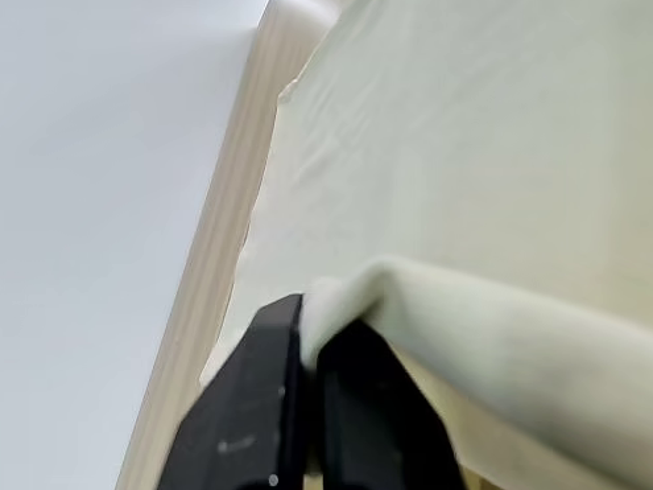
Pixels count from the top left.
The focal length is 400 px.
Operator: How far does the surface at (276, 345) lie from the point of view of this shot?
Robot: 66 millimetres.
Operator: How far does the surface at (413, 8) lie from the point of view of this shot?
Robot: 246 millimetres.
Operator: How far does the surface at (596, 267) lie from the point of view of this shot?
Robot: 106 millimetres.
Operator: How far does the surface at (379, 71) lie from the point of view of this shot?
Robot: 254 millimetres.
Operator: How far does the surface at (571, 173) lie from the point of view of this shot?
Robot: 123 millimetres.
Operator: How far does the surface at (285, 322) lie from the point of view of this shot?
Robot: 71 millimetres.
